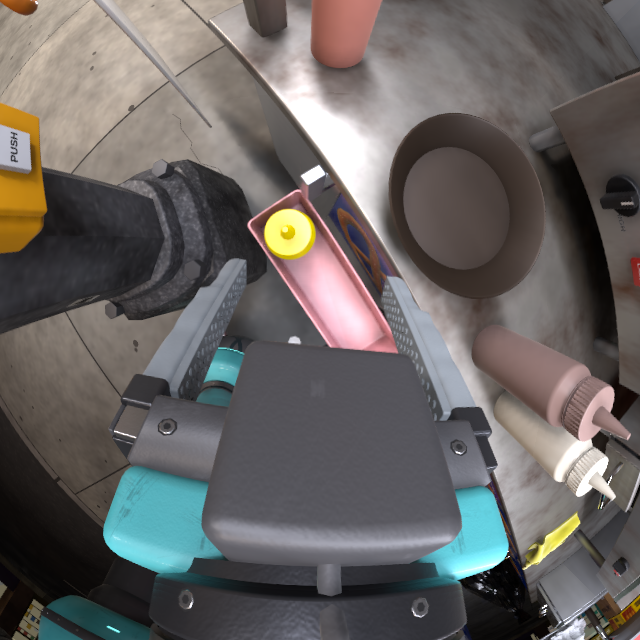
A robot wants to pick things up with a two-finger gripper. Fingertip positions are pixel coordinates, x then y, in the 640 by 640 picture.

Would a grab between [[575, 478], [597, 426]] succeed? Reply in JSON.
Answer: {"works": false, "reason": "finger_hits_object"}

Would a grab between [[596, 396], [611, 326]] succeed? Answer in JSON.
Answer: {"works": false, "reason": "finger_hits_object"}

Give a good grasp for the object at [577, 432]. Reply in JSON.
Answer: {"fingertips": [[581, 447], [614, 384]]}

